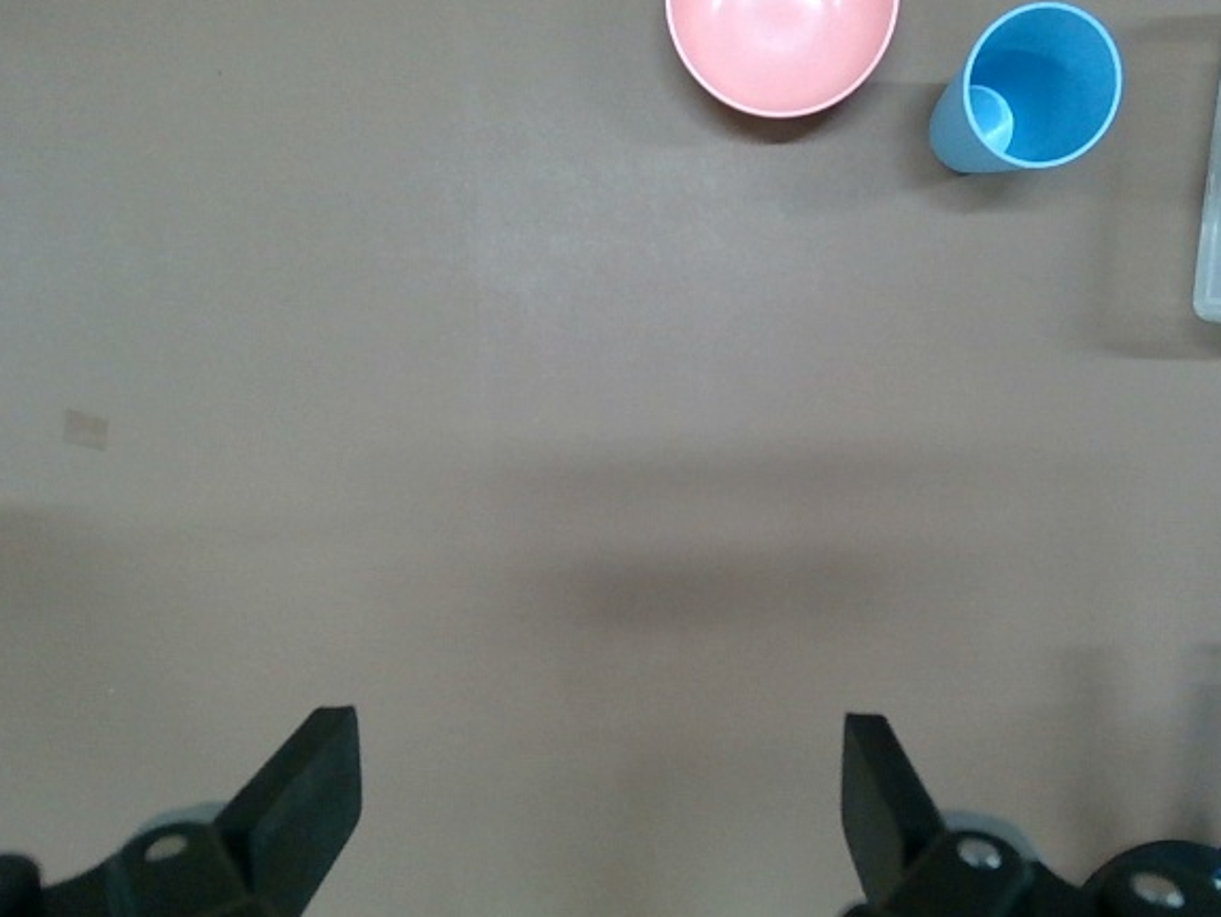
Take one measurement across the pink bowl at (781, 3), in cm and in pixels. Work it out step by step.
Physical size ≈ 13.2 cm
Opposite edges: (668, 17), (896, 17)
Apparent size = 896 - 668 = 228 px
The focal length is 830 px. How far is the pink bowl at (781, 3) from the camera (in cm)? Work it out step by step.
Depth = focal length × physical size / apparent size = 830 × 13.2 / 228 = 48.1 cm
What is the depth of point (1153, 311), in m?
0.55
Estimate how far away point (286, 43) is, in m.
0.53
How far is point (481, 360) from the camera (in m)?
0.56
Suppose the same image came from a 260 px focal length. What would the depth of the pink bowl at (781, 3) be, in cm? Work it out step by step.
Depth = focal length × physical size / apparent size = 260 × 13.2 / 228 = 15.1 cm
